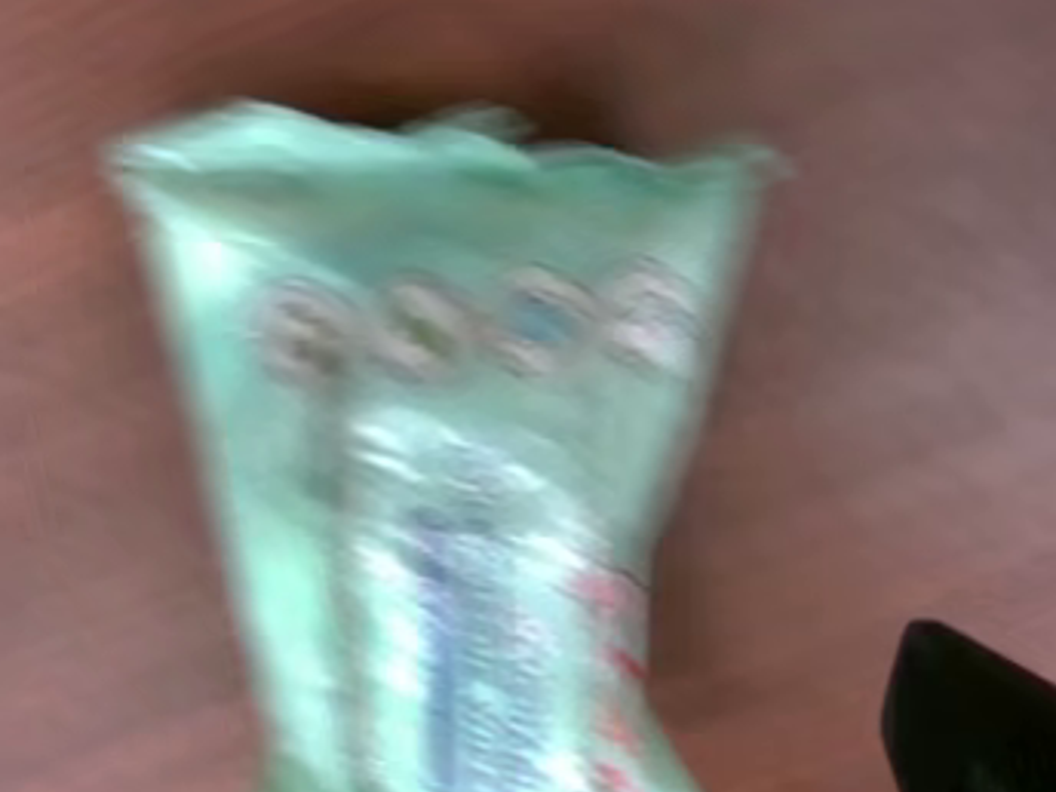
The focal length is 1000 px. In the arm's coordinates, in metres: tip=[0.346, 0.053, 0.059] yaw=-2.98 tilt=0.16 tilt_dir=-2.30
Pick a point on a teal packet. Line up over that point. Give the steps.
Teal packet: pixel (449, 290)
Where the gripper would land: (375, 484)
Offset right in the picture ≈ 0.010 m
Offset up in the picture ≈ 0.025 m
Picture right, in the arm's axes = (cos(yaw), sin(yaw)) = (cos(-2.98), sin(-2.98)) = (-0.987, -0.161)
Picture up, in the arm's axes = (-sin(yaw), cos(yaw)) = (0.161, -0.987)
Move = offset right · picture right + offset up · picture up = 0.010 · (-0.987, -0.161) + 0.025 · (0.161, -0.987) = (-0.006, -0.026) m
Target = tip + move = (0.346, 0.053) + (-0.006, -0.026) = (0.340, 0.027) m
Length of the move = √((-0.006)² + (-0.026)²) = 0.027 m
Lined up before the move (within 0.02 m)? 0.027 ≥ 0.02, so no
